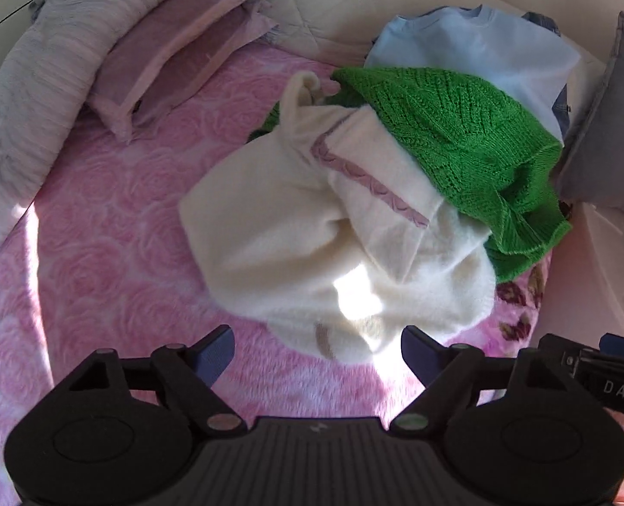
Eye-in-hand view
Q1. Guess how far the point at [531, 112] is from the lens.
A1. 31.6 cm.

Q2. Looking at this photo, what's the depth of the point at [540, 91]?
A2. 32.3 cm.

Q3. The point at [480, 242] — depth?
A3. 36.6 cm.

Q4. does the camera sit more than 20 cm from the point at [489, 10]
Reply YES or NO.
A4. YES.

